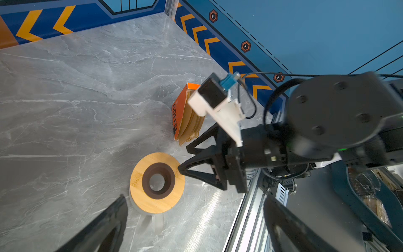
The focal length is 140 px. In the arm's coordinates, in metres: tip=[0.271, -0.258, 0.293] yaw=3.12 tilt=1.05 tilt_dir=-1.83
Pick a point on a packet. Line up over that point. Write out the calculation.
Packet: pixel (187, 115)
Going straight down, the gripper lands at: (153, 211)
Error right in the image ≈ 0.063 m
Error up in the image ≈ 0.213 m
Image right, in the arm's axes = (cos(yaw), sin(yaw)) = (cos(3.12), sin(3.12)) = (-1.000, 0.022)
Image up, in the arm's axes = (-sin(yaw), cos(yaw)) = (-0.022, -1.000)
Move = error right * image right + error up * image up = 0.063 * (-1.000, 0.022) + 0.213 * (-0.022, -1.000) = (-0.068, -0.212) m
New position = tip + move = (0.271, -0.258) + (-0.068, -0.212) = (0.203, -0.470) m
Distance to move = sqrt((-0.068)^2 + (-0.212)^2) = 0.223 m
Lined up before the move (within 0.02 m)? 0.223 >= 0.02, so no
